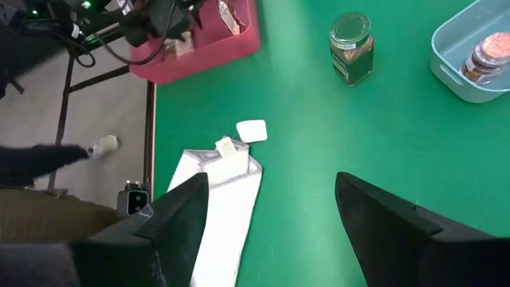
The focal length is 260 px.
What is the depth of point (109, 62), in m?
1.966
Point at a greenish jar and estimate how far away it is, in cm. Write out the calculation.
Location: (351, 39)
Opposite edges: (330, 49), (373, 49)
Size in the image = 373 − 330 = 43 px
Physical size ≈ 5.2 cm
Depth = focal length × physical size / size in the image = 260 × 5.2 / 43 = 31.4 cm
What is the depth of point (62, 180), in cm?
181.8
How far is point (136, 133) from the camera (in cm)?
165.4
